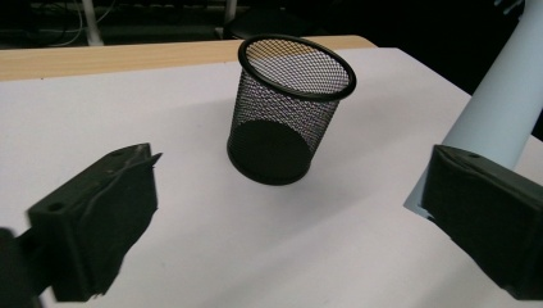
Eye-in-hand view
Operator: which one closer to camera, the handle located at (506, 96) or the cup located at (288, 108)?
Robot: It looks like the handle is nearer.
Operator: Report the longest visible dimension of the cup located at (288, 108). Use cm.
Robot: 12.6 centimeters or so.
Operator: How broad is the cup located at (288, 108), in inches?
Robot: Approximately 3.0 inches.
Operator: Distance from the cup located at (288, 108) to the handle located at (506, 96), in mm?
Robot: I'd say 113 millimeters.
